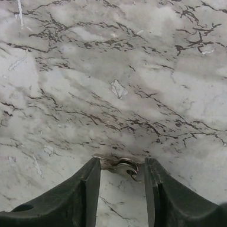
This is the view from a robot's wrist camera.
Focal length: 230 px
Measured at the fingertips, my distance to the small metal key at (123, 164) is 0.8 centimeters.
